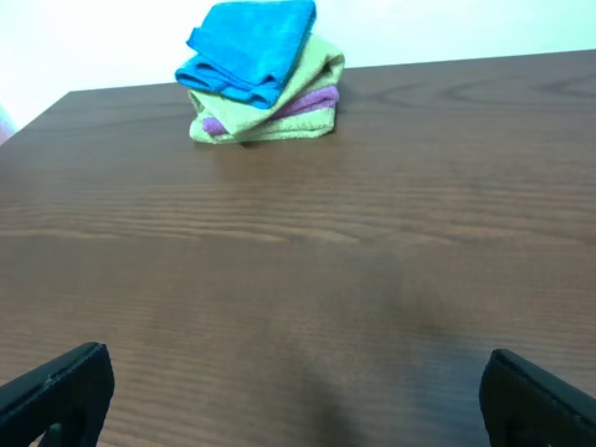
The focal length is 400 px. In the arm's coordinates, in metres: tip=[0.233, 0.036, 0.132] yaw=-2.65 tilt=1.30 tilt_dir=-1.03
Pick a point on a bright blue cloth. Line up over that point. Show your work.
Bright blue cloth: pixel (247, 41)
Spot straight below the gripper: below the image
Offset right in the image ~ -0.058 m
Offset up in the image ~ 0.402 m
Image right, in the arm's axes = (cos(yaw), sin(yaw)) = (cos(-2.65), sin(-2.65)) = (-0.882, -0.472)
Image up, in the arm's axes = (-sin(yaw), cos(yaw)) = (0.472, -0.882)
Move = offset right * image right + offset up * image up = -0.058 * (-0.882, -0.472) + 0.402 * (0.472, -0.882) = (0.241, -0.327) m
Goal = tip + move = (0.233, 0.036) + (0.241, -0.327) = (0.474, -0.291) m
Distance to move = sqrt(0.241**2 + (-0.327)**2) = 0.406 m
Lined up to begin with (within 0.02 m)? 0.406 >= 0.02, so no
